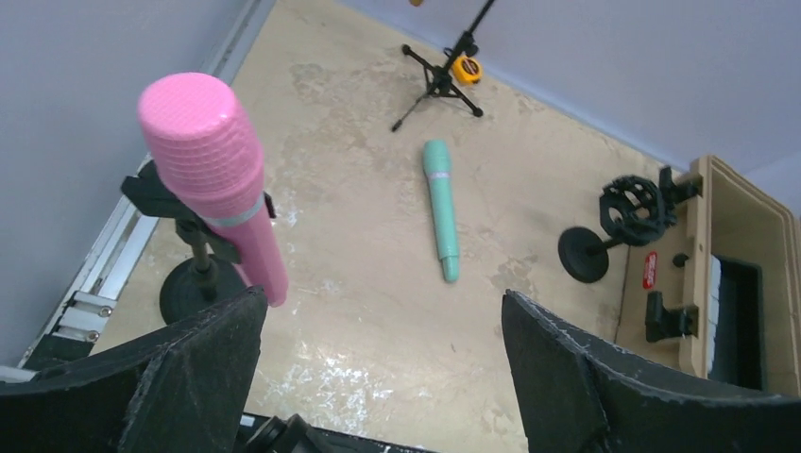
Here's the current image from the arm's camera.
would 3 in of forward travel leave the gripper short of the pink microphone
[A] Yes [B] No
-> B
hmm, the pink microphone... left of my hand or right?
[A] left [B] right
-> A
